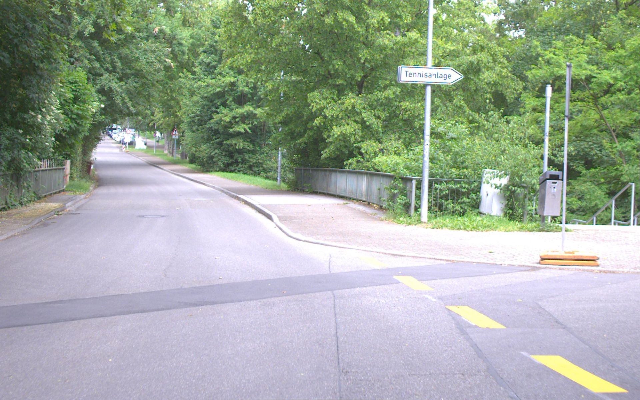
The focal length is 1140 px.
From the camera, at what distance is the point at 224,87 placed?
76.5 metres

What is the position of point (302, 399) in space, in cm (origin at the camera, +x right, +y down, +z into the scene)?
(-10, 132, 746)

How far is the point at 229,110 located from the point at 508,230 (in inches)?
2210

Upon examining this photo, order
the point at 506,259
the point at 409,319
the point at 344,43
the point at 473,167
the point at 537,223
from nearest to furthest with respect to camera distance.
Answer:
the point at 409,319
the point at 506,259
the point at 537,223
the point at 473,167
the point at 344,43

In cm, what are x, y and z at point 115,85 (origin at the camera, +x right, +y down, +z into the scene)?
(-995, -541, 5615)

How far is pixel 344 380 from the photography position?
26.9ft

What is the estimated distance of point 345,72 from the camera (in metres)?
46.2

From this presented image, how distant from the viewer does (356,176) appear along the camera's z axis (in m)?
36.9

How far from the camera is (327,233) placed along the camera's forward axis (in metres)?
21.9

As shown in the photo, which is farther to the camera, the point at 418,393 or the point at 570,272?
the point at 570,272

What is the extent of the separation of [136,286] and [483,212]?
1278 cm

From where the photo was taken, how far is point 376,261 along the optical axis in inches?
666

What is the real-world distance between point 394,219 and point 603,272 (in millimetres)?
10078

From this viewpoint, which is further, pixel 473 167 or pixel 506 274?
pixel 473 167

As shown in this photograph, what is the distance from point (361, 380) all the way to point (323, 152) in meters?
37.5

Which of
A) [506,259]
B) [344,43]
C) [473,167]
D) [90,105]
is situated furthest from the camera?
[90,105]

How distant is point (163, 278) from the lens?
47.6ft

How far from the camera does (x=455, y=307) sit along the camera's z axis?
1206 centimetres

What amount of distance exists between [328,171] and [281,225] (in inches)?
719

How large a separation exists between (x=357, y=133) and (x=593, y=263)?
2257 centimetres

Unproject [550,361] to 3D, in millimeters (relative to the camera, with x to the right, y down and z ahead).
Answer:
(1850, 1312, 9091)

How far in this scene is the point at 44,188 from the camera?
113 feet

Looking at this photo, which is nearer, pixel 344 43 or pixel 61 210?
pixel 61 210
